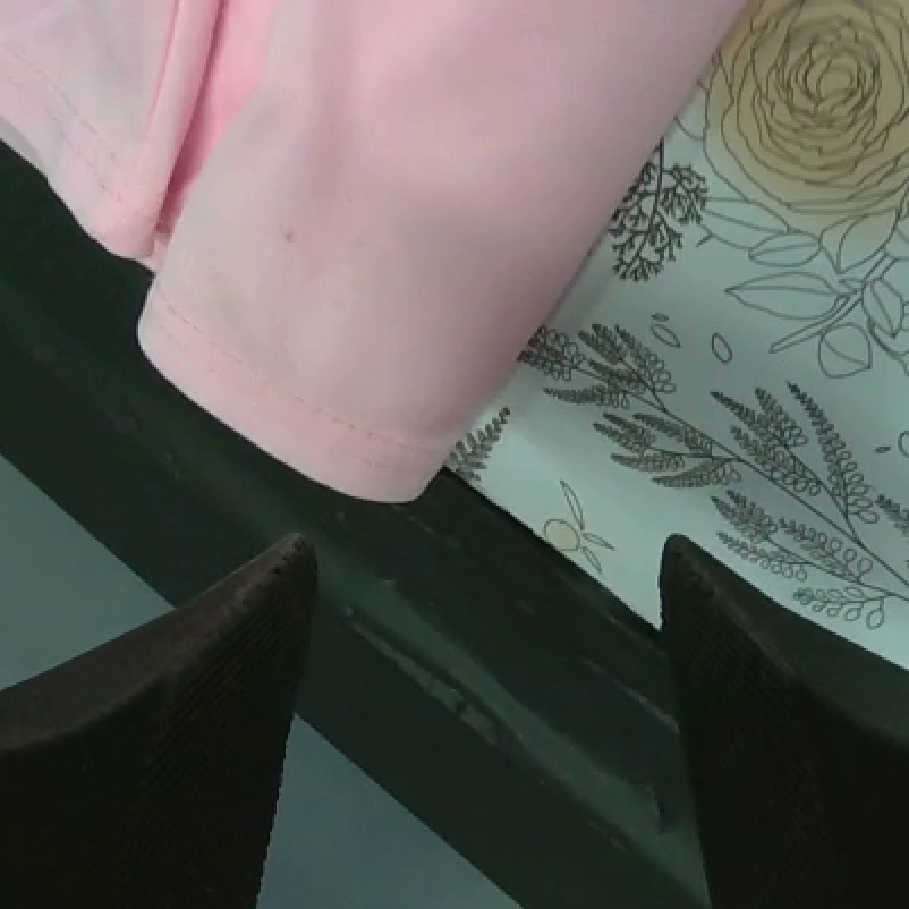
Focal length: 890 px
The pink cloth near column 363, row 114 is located 78 millimeters from the end effector's fingertips.
